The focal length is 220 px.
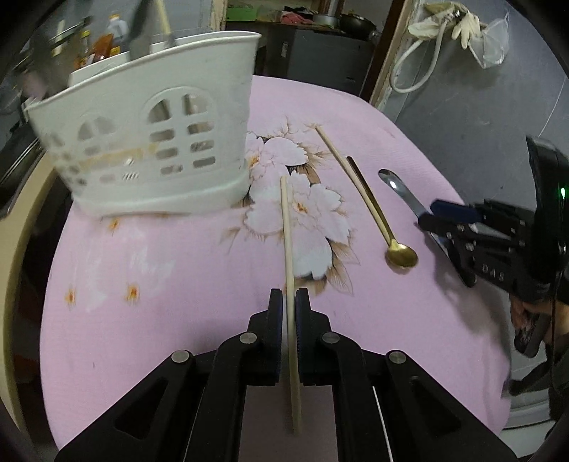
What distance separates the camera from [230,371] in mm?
55

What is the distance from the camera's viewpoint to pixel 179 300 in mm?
123

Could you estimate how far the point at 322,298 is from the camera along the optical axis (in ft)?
0.453

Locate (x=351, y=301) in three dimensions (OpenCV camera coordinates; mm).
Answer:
(45, 43, 141)

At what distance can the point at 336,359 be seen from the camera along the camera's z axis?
0.207 ft

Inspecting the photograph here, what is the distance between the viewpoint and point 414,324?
0.137 meters

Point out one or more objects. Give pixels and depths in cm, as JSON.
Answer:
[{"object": "chopstick", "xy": [286, 227], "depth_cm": 16.4}]

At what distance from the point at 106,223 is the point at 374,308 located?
22.8 cm

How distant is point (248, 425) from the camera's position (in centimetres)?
8.7

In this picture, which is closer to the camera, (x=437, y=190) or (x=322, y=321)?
(x=322, y=321)

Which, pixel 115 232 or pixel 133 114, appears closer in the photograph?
pixel 133 114

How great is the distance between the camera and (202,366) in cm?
6.2

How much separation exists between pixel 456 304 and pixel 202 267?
0.217 meters

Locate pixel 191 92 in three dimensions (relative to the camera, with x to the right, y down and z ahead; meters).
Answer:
(-0.049, -0.076, 0.086)

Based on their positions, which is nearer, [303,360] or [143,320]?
[303,360]

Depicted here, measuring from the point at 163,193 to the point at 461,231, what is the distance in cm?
24.2

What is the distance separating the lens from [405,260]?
0.541ft

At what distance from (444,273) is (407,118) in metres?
0.948
